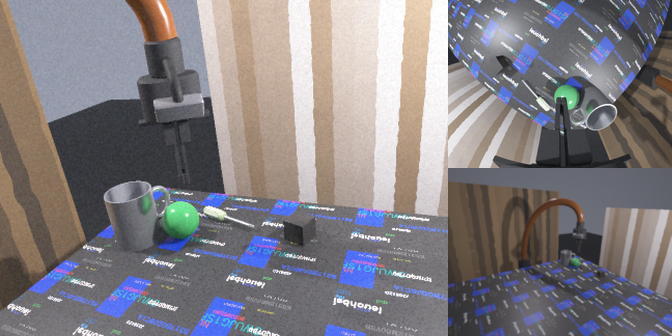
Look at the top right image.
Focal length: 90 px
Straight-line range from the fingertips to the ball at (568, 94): 7.2 centimetres.
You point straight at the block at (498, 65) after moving 16.1 centimetres to the left and 5.9 centimetres up.
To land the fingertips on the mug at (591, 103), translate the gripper 7.1 centimetres to the right, 3.2 centimetres down and 5.1 centimetres forward.
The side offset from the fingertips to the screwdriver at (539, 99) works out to 6.0 centimetres to the left.
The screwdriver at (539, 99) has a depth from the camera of 26.6 centimetres.
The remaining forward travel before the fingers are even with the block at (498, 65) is 8.0 centimetres.
